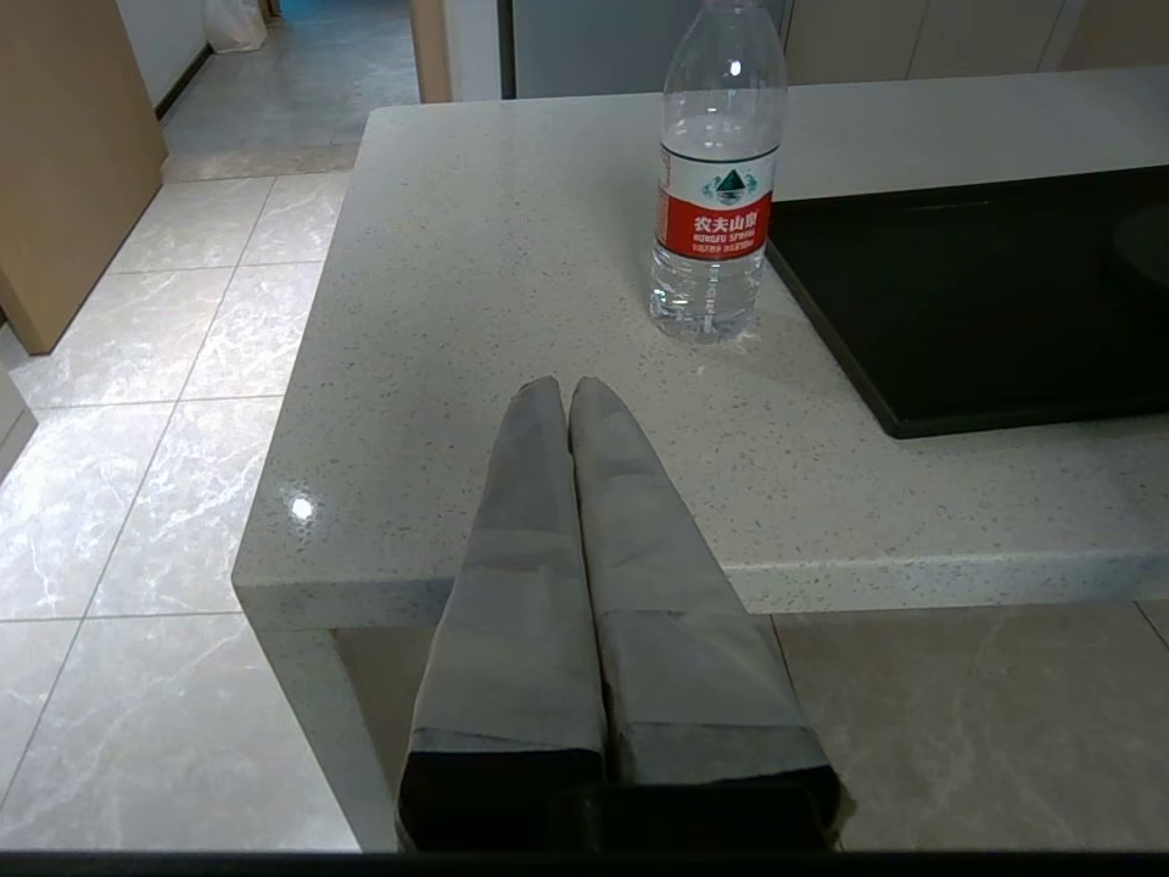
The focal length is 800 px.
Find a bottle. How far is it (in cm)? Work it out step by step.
Location: (726, 83)
Opposite edges: (661, 164), (774, 174)
Apparent size = sqrt((774 - 661)**2 + (174 - 164)**2) = 113 px
Physical size ~ 6.3 cm
Distance = focal length * physical size / apparent size = 800 * 6.3 / 113 = 44.6 cm
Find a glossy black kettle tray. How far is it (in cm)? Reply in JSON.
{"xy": [985, 327], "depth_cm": 50.3}
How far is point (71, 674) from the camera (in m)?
1.36
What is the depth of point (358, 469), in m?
0.45
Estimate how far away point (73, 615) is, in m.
1.44
